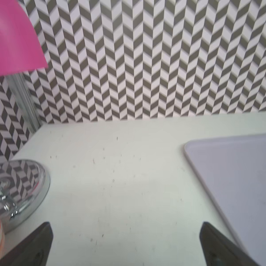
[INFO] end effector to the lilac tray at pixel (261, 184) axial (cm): 13
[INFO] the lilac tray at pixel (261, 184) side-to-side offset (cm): right: 24
